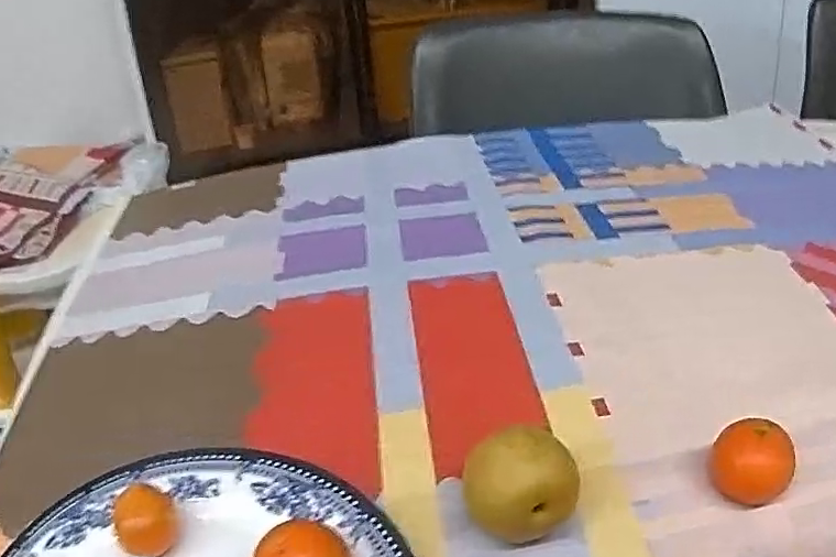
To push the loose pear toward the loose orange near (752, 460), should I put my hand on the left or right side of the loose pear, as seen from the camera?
left
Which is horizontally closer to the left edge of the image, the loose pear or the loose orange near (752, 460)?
the loose pear
